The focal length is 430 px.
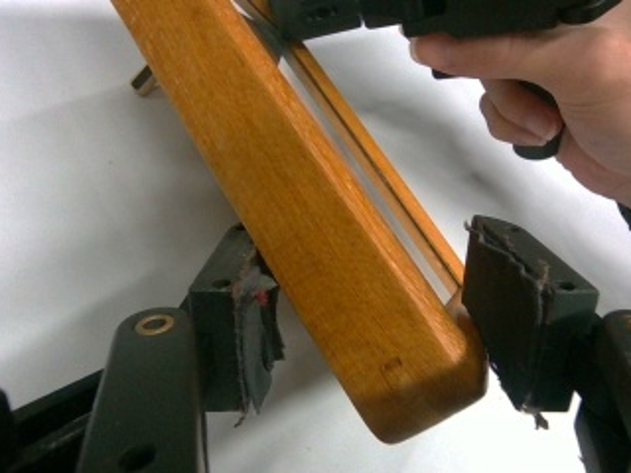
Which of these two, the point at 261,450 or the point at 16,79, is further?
the point at 16,79

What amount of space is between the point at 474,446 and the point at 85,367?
0.449ft

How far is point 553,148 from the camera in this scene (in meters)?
0.20

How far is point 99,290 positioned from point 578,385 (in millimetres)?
129

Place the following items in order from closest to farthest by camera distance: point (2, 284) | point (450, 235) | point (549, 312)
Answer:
point (549, 312) < point (2, 284) < point (450, 235)

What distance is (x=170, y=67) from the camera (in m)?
0.10

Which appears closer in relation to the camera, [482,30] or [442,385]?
[442,385]

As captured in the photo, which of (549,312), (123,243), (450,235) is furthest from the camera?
(450,235)

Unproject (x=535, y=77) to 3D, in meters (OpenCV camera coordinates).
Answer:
(0.083, -0.060, 0.157)

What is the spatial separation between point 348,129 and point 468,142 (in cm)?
13.0

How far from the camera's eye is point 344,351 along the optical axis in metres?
0.09

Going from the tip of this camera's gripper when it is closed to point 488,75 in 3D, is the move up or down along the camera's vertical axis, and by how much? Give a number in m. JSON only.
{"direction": "up", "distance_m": 0.065}

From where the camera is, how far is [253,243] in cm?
9.2

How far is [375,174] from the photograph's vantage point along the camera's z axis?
0.16 m

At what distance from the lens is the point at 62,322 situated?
0.414 ft

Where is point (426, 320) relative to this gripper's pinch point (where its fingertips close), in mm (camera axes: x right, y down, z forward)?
(7, 14, -29)

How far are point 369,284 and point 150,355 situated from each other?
1.62 inches

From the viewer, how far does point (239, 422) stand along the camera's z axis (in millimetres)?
121

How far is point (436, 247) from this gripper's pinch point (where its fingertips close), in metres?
0.05

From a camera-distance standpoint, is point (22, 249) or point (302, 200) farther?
point (22, 249)

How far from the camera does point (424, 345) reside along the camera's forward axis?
8.1cm

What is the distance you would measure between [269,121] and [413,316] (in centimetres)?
5.0

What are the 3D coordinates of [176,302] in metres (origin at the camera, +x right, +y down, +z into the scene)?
(-0.045, 0.022, 0.142)

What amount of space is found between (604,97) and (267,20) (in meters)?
0.13

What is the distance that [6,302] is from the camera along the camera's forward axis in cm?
12.3

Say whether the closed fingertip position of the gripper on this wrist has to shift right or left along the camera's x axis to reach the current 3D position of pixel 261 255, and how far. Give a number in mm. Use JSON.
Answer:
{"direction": "left", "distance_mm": 26}

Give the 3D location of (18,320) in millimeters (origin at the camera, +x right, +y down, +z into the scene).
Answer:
(-83, 23, 122)
